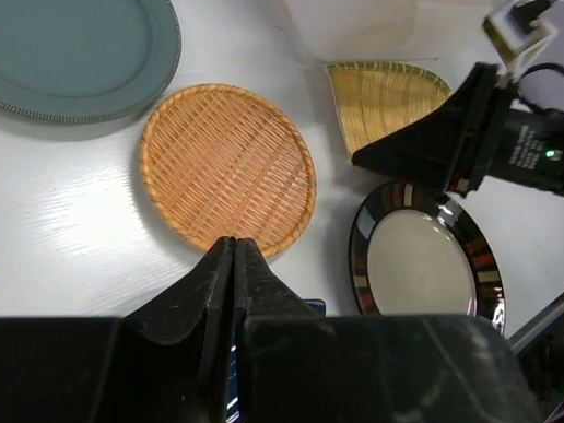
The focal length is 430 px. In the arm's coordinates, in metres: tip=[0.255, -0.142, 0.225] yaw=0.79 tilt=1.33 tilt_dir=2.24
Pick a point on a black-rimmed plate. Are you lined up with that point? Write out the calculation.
Black-rimmed plate: pixel (421, 257)
Where the gripper would land, going straight down: (126, 322)
Offset right in the picture: about 0.313 m
Offset up in the picture: about 0.085 m
Picture right, in the arm's axes = (cos(yaw), sin(yaw)) = (cos(0.79), sin(0.79)) = (0.704, 0.710)
Picture up, in the arm's axes = (-sin(yaw), cos(yaw)) = (-0.710, 0.704)
Move = offset right * picture right + offset up * picture up = 0.313 * (0.704, 0.710) + 0.085 * (-0.710, 0.704) = (0.160, 0.282) m
Target = tip + move = (0.255, -0.142) + (0.160, 0.282) = (0.415, 0.140) m
Length of the move = sqrt(0.160^2 + 0.282^2) = 0.324 m
Lined up (within 0.02 m)? 0.324 >= 0.02, so no
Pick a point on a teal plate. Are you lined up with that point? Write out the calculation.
Teal plate: pixel (53, 23)
Where the gripper would land, going straight down: (126, 322)
Offset right in the picture: about -0.096 m
Offset up in the picture: about 0.250 m
Picture right, in the arm's axes = (cos(yaw), sin(yaw)) = (cos(0.79), sin(0.79)) = (0.704, 0.710)
Picture up, in the arm's axes = (-sin(yaw), cos(yaw)) = (-0.710, 0.704)
Move = offset right * picture right + offset up * picture up = -0.096 * (0.704, 0.710) + 0.250 * (-0.710, 0.704) = (-0.245, 0.108) m
Target = tip + move = (0.255, -0.142) + (-0.245, 0.108) = (0.010, -0.034) m
Length of the move = sqrt((-0.245)^2 + 0.108^2) = 0.268 m
Lined up (within 0.02 m)? 0.268 >= 0.02, so no
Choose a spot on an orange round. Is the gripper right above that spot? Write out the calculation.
Orange round: pixel (227, 165)
Where the gripper would land, going straight down: (126, 322)
Offset right in the picture: about 0.076 m
Offset up in the picture: about 0.147 m
Picture right, in the arm's axes = (cos(yaw), sin(yaw)) = (cos(0.79), sin(0.79)) = (0.704, 0.710)
Picture up, in the arm's axes = (-sin(yaw), cos(yaw)) = (-0.710, 0.704)
Move = offset right * picture right + offset up * picture up = 0.076 * (0.704, 0.710) + 0.147 * (-0.710, 0.704) = (-0.051, 0.157) m
Target = tip + move = (0.255, -0.142) + (-0.051, 0.157) = (0.204, 0.015) m
Length of the move = sqrt((-0.051)^2 + 0.157^2) = 0.165 m
Lined up (within 0.02 m)? 0.165 >= 0.02, so no
